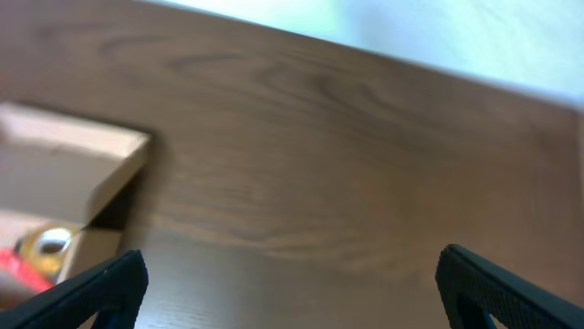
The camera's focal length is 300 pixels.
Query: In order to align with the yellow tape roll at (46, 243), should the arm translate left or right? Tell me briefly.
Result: Left, judging by the image.
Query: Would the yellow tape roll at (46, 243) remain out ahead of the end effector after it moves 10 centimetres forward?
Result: Yes
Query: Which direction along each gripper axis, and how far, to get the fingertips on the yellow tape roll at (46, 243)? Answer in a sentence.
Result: It's 28.1 centimetres left, 15.3 centimetres down and 19.4 centimetres forward in the gripper's frame.
